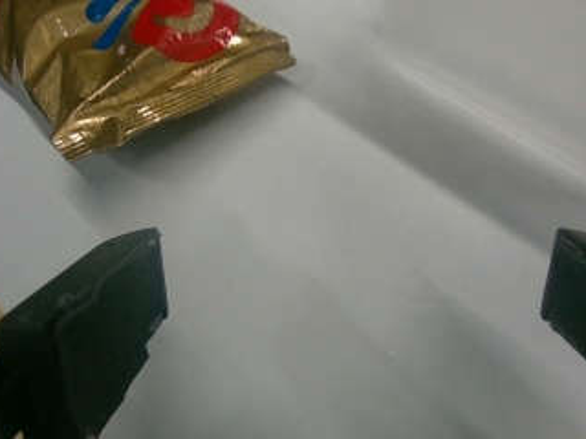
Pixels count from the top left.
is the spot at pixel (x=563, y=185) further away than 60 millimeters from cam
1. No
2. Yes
2. Yes
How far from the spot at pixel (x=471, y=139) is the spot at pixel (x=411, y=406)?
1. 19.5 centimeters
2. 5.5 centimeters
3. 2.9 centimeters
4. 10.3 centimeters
4. 10.3 centimeters
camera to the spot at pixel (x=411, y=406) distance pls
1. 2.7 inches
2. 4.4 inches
2. 4.4 inches
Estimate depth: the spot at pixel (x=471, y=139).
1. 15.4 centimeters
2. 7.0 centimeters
1. 15.4 centimeters
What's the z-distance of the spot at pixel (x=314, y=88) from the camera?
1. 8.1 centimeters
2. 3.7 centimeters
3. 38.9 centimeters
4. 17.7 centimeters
4. 17.7 centimeters
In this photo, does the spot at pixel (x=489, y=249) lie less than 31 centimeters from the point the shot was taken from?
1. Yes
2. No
1. Yes
